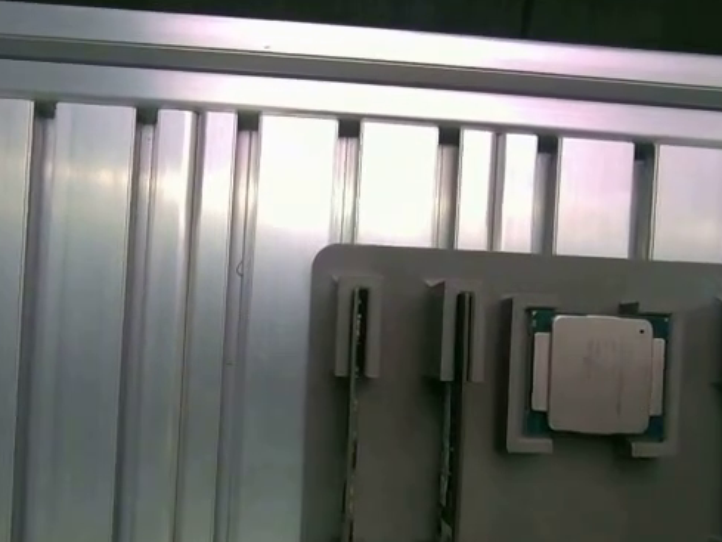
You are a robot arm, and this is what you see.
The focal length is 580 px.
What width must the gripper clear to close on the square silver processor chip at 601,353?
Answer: 3.8 cm
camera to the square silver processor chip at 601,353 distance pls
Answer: 21.1 cm
